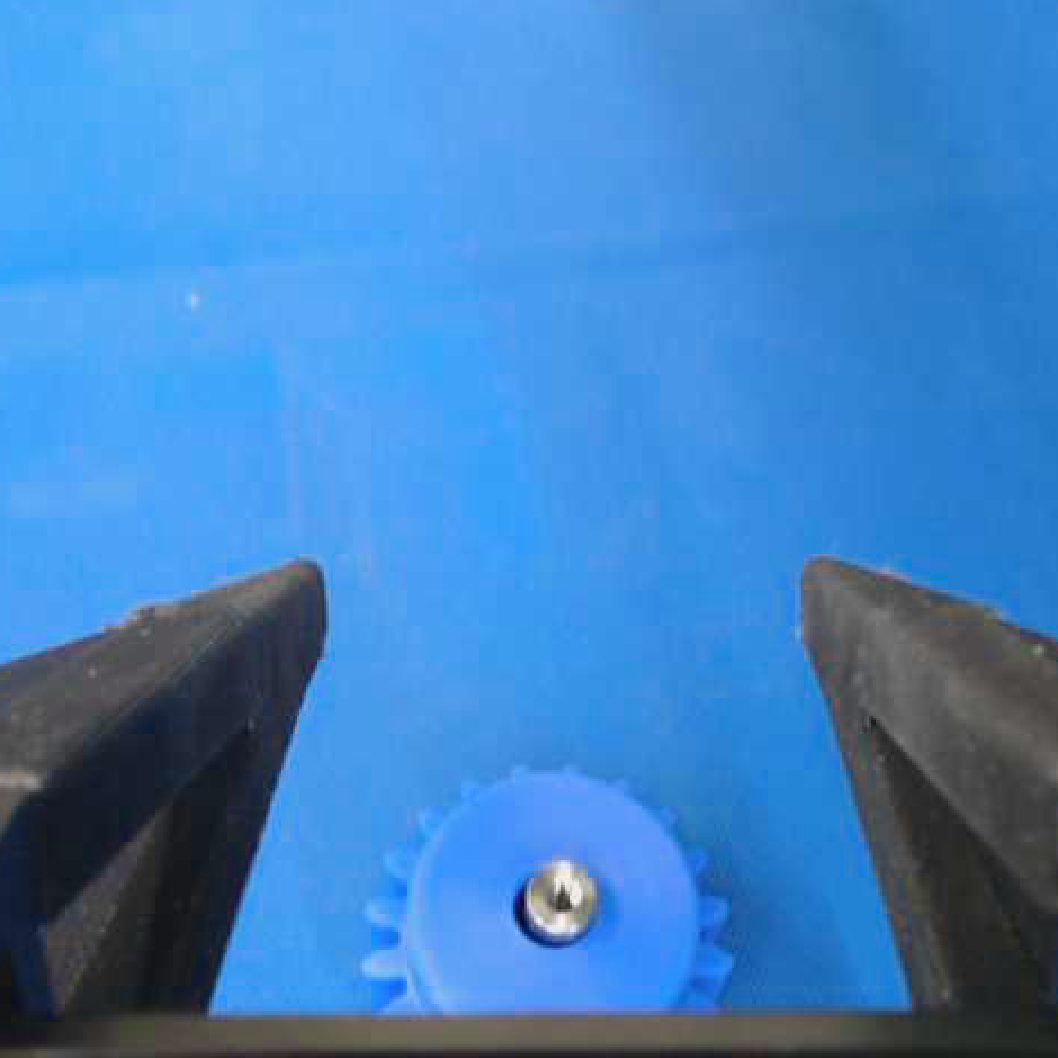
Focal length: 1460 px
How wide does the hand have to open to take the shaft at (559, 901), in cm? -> About 1.2 centimetres across.
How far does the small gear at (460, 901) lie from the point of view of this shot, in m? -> About 0.239 metres from the camera.
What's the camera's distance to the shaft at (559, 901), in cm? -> I'd estimate 23.9 centimetres.
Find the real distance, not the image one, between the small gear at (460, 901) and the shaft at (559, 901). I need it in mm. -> Around 16 millimetres.
